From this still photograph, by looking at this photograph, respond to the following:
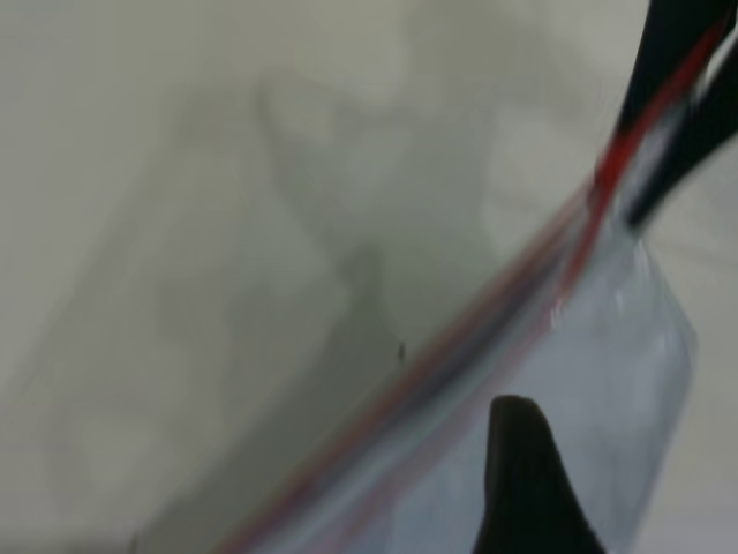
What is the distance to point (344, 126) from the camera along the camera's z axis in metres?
0.363

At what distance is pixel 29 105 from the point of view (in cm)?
30.4

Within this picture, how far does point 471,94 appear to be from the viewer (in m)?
0.401

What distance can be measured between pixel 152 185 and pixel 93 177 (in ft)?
0.079

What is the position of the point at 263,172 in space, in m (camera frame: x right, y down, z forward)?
(-0.054, -0.054, 0.336)

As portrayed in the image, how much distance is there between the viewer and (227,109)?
34.1cm

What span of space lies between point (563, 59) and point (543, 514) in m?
0.395

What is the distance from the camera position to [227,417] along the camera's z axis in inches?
11.68

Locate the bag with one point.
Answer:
(611, 381)

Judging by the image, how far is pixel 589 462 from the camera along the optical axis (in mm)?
360

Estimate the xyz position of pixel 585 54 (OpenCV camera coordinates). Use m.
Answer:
(0.130, -0.144, 0.445)

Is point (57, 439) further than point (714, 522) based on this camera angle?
No

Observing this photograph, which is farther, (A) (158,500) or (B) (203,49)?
(B) (203,49)

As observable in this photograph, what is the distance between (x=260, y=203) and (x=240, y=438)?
0.355 ft

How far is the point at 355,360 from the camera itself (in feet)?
1.077

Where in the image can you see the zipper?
(509, 312)

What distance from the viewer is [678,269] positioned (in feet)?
1.376

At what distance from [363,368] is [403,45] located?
0.607 feet
